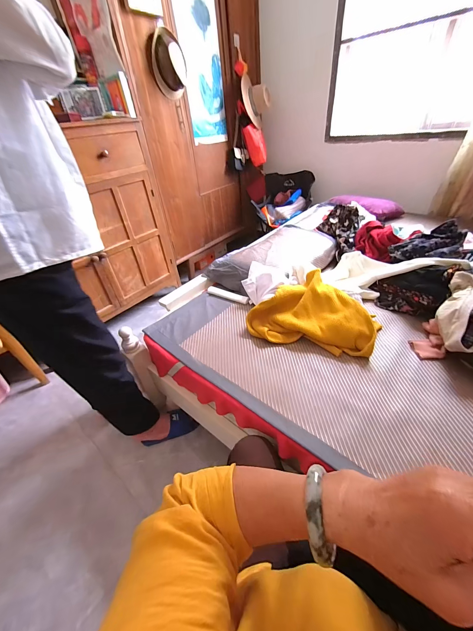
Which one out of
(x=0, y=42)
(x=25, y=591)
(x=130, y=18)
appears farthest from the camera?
(x=130, y=18)

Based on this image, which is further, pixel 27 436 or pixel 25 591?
pixel 27 436

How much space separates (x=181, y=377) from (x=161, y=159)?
130.9cm

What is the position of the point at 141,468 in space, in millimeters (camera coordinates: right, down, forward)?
(-368, 591, 979)

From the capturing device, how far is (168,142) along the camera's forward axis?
4.854 ft

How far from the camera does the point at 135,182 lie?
141.2 centimetres

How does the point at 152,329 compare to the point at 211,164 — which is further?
the point at 211,164

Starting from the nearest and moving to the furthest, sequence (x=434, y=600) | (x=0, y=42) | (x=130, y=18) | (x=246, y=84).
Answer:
(x=434, y=600) → (x=0, y=42) → (x=130, y=18) → (x=246, y=84)

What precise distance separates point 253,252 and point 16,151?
82.8 centimetres

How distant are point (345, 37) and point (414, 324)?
166.9 cm

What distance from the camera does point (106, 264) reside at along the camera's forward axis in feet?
4.76

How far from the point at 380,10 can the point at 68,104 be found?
1.64 metres

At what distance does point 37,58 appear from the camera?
1.454 feet

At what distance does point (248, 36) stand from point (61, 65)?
1.70 m

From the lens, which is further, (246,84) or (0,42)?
(246,84)

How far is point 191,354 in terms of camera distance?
34.11 inches

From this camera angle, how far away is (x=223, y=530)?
0.806 feet

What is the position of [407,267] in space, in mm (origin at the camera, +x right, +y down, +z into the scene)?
(632, -176, 936)

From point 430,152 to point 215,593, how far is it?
200.7 centimetres

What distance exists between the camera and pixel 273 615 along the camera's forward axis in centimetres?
22.7

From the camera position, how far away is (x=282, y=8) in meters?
1.44

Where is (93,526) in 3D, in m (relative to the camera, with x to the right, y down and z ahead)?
(-0.506, 0.747, 0.896)

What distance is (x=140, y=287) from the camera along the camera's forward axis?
1.70 m
